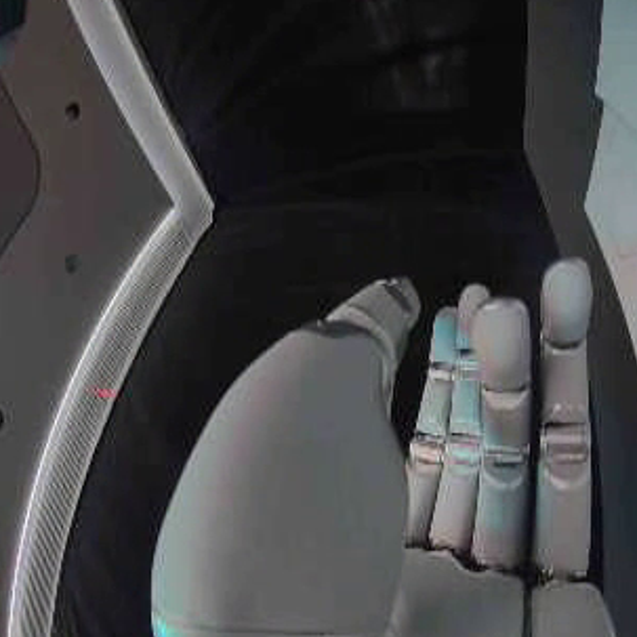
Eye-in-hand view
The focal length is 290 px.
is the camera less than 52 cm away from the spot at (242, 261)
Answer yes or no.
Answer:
no
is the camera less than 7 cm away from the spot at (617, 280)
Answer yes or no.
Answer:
no
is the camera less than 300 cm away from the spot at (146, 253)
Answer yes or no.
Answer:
yes
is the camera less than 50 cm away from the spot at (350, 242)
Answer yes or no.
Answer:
no
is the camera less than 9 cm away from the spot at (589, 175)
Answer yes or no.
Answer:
no
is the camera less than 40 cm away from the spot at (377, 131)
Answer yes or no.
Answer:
no
